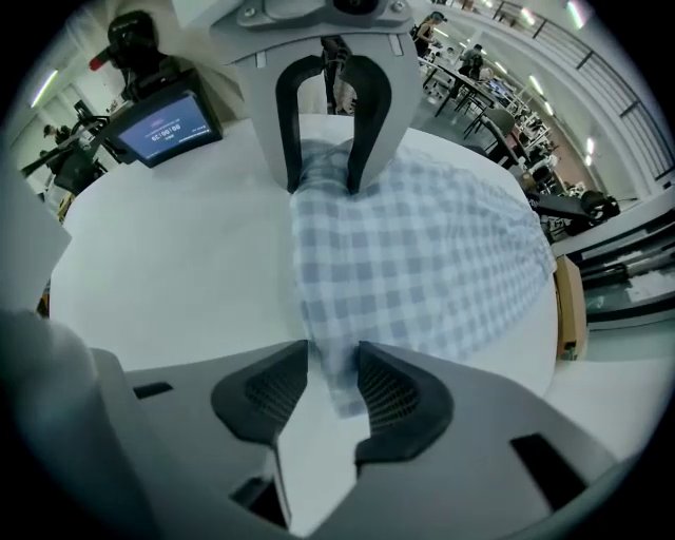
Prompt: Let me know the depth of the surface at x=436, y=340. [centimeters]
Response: Approximately 12.3 cm.

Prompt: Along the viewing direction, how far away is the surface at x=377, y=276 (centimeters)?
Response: Close to 12.7 cm.

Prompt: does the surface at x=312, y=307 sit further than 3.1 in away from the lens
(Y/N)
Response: Y

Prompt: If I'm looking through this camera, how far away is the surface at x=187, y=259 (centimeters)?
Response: Around 10.5 cm.

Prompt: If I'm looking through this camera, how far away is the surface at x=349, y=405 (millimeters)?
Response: Maybe 110 mm.

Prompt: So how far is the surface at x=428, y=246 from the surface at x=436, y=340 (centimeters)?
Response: Straight line: 8.7 cm.

